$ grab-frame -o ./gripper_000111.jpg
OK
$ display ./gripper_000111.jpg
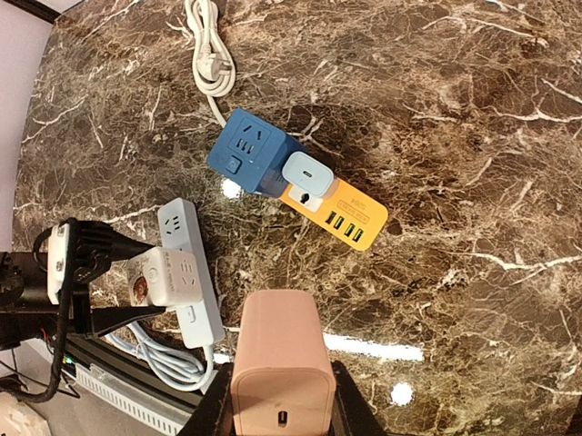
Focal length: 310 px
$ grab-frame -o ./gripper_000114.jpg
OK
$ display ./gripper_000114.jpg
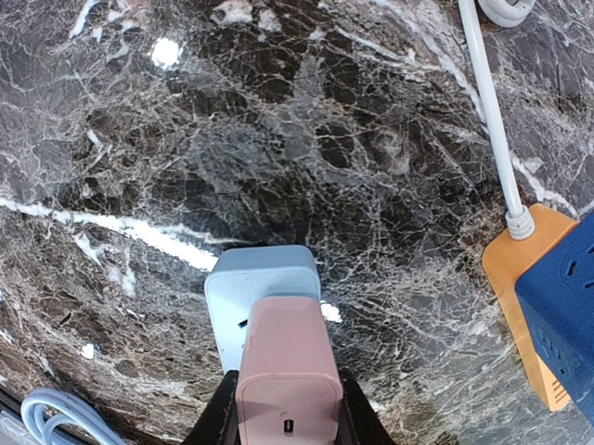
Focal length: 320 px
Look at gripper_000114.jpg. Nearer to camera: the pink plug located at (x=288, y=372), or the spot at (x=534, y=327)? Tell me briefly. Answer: The pink plug located at (x=288, y=372) is closest.
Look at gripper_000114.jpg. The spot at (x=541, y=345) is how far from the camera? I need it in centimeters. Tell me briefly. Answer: About 10.5 cm from the camera.
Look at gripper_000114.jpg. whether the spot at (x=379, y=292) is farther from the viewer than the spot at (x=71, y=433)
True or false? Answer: false
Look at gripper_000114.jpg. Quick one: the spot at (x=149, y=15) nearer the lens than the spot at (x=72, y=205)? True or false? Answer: true
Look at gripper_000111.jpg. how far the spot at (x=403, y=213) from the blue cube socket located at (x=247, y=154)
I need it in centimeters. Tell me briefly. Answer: I'd say 16.6 cm.
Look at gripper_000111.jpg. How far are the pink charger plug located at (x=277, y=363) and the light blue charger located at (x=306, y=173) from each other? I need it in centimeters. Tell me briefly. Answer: Around 20.4 cm, point to point.
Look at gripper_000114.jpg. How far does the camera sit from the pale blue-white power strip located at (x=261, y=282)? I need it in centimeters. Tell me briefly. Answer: About 11.3 cm.
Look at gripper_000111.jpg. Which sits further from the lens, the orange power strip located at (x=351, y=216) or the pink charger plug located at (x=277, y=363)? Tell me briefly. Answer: Probably the orange power strip.
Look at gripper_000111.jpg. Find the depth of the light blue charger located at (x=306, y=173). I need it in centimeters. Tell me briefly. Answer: It's 26.0 cm away.
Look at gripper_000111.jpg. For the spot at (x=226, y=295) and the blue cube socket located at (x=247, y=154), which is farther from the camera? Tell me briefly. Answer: It's the spot at (x=226, y=295).
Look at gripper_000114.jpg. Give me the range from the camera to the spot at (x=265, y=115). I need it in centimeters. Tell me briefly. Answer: 12.2 cm.
